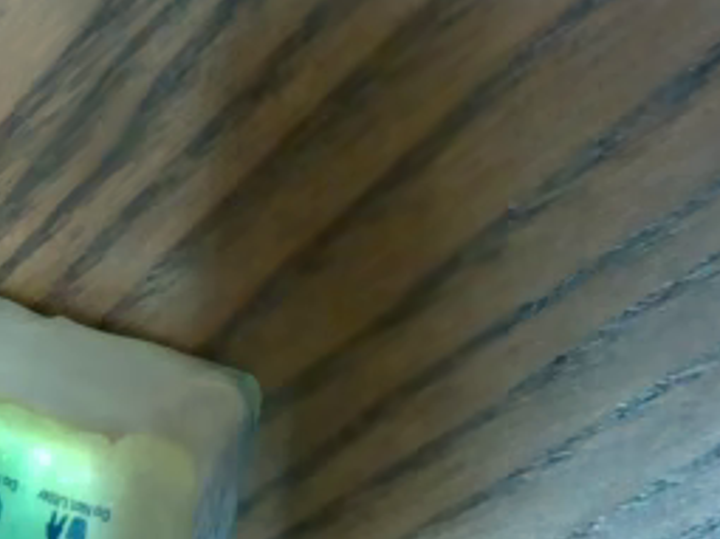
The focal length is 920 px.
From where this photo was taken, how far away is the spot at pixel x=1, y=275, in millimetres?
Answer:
Approx. 97 mm.
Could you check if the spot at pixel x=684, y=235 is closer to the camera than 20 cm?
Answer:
Yes.
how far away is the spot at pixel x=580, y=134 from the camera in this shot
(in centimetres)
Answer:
Approx. 9.1 cm.
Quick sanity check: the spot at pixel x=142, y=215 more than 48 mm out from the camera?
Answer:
Yes.
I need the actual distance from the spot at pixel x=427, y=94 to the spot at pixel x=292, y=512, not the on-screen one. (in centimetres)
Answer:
Approx. 4.8 cm.
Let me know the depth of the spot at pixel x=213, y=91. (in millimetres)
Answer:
Approx. 91 mm.
